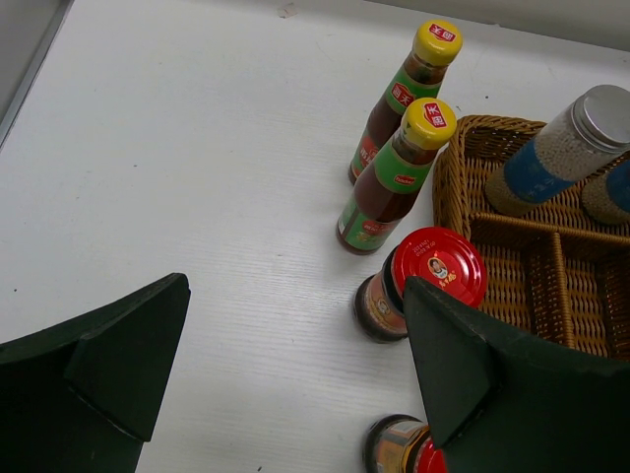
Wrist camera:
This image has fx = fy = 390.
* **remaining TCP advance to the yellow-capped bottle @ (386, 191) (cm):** 13.4
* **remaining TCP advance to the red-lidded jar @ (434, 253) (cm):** 7.9
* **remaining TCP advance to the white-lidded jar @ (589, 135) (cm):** 17.8
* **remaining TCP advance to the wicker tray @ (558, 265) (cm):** 13.1
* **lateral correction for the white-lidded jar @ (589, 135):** right
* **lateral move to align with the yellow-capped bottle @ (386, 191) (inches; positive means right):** +2.5
